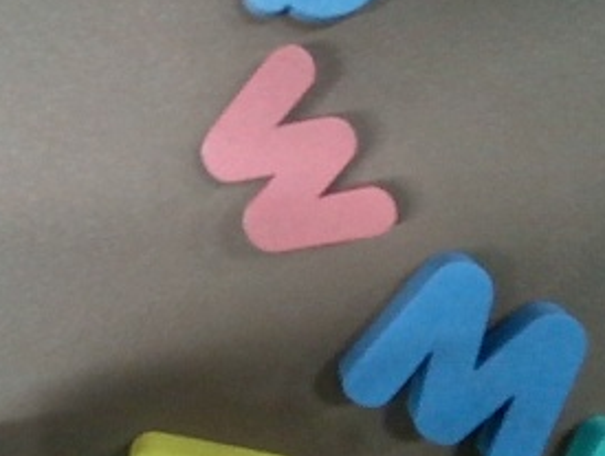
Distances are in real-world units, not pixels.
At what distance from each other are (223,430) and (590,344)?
6.9 cm

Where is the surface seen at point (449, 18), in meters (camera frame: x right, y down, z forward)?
(0.025, -0.036, 0.149)

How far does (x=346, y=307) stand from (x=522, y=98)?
0.048 meters

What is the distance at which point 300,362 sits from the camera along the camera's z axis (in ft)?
0.517

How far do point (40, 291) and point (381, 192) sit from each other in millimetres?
63

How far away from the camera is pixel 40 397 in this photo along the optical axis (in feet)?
0.506

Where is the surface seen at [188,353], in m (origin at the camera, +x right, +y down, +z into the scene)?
(-0.021, 0.023, 0.155)

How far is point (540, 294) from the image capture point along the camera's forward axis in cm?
15.9

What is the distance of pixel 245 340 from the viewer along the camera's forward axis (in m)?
0.156

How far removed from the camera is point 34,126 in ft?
0.475

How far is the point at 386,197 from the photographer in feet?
0.479

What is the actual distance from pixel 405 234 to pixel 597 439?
5.0 centimetres

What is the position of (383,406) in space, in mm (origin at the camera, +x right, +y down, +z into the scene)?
(15, 33, 161)

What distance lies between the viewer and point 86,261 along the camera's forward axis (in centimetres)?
15.0

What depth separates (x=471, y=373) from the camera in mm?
153

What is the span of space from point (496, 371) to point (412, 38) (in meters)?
0.059

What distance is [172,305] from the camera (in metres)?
0.153

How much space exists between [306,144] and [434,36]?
0.030 metres
